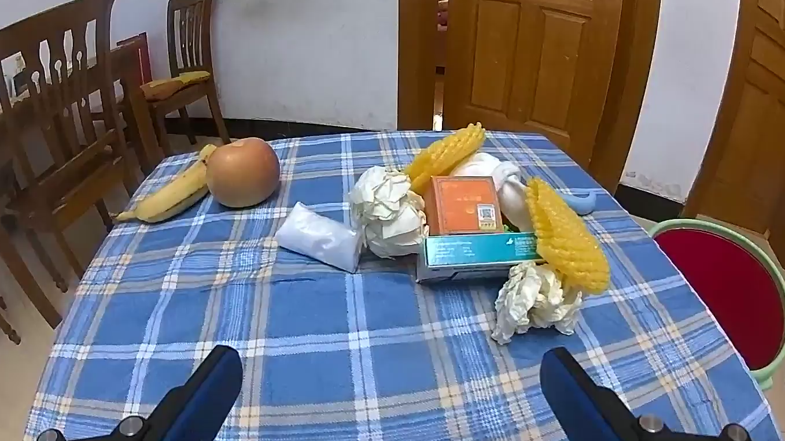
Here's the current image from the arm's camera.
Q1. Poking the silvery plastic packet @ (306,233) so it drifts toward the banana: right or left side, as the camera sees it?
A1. Right.

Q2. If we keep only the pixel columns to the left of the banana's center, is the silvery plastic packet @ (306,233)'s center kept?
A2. No.

